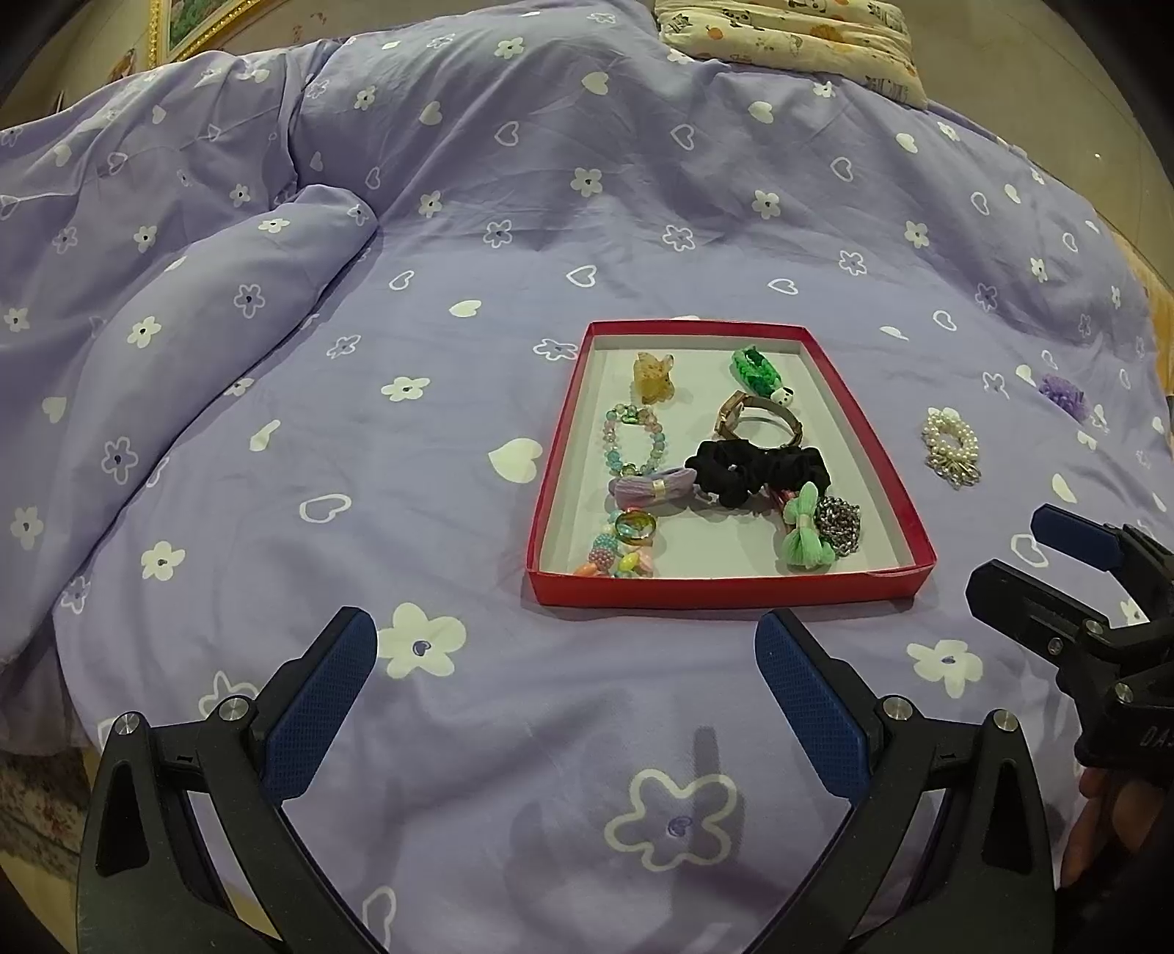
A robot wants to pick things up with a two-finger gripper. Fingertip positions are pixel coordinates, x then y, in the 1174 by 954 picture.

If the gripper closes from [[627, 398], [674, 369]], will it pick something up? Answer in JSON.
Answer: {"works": true}

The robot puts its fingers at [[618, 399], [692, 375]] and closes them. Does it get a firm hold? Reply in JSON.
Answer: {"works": true}

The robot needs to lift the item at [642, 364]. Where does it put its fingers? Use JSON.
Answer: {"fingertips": [[621, 379], [682, 385]]}

